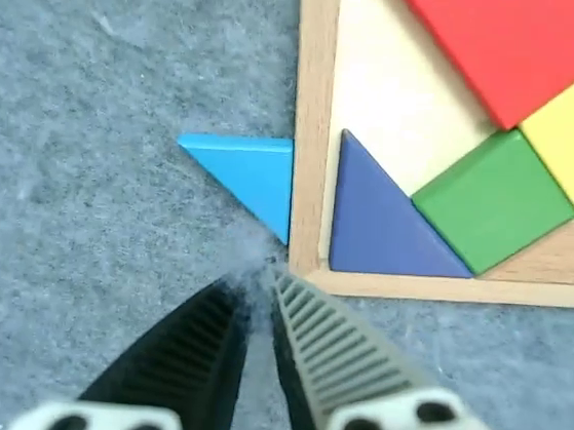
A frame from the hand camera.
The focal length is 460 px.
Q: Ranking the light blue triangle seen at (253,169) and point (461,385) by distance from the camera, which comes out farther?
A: point (461,385)
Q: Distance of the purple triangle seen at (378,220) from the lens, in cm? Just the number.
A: 14.5
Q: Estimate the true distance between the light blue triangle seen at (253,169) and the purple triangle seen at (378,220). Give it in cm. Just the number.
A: 4.2
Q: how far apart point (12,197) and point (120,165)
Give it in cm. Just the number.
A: 4.0
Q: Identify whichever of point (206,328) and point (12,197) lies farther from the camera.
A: point (12,197)
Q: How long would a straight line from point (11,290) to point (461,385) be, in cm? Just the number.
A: 17.6
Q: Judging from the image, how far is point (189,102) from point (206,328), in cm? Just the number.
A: 7.0
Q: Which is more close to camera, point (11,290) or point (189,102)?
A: point (189,102)
